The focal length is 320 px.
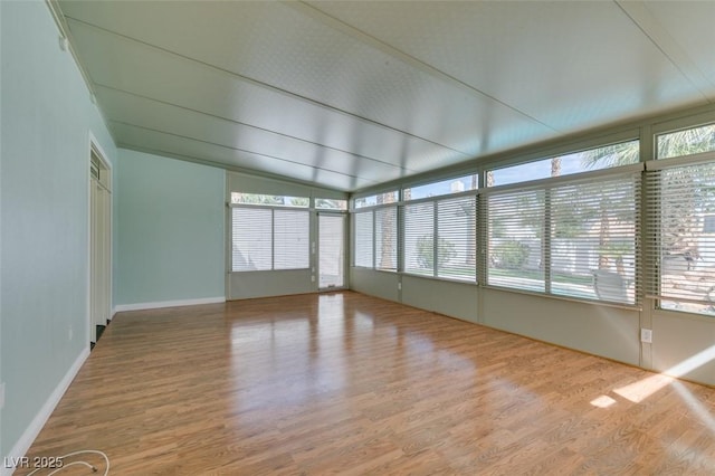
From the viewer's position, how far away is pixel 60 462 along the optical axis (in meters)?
1.76

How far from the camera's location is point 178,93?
130 inches

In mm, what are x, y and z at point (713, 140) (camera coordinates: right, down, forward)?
(3080, -846, 2773)

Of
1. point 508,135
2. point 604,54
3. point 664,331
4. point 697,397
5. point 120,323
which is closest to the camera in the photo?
point 604,54

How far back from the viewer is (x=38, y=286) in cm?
201

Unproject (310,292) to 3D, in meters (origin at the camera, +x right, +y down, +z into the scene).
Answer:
(-1.10, 1.26, 7.45)

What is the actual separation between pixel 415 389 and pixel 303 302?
13.4 ft

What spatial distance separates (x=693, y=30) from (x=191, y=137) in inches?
208

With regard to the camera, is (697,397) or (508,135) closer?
(697,397)

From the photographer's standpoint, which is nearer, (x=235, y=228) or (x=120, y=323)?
(x=120, y=323)

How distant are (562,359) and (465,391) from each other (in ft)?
4.88

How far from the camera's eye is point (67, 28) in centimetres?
236

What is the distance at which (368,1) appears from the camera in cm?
181

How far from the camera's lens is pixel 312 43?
87.8 inches

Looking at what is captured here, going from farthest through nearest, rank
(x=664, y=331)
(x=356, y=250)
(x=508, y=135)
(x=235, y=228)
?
(x=356, y=250), (x=235, y=228), (x=508, y=135), (x=664, y=331)

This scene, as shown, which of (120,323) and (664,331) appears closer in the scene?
(664,331)

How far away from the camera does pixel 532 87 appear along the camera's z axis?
2.58 metres

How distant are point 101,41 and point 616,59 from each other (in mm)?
3781

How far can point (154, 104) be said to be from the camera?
12.0ft

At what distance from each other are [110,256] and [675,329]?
6.93 meters

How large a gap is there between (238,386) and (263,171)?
4770 millimetres

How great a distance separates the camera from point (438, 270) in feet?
18.1

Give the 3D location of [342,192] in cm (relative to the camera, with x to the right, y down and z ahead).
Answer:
(-38, -113, 800)
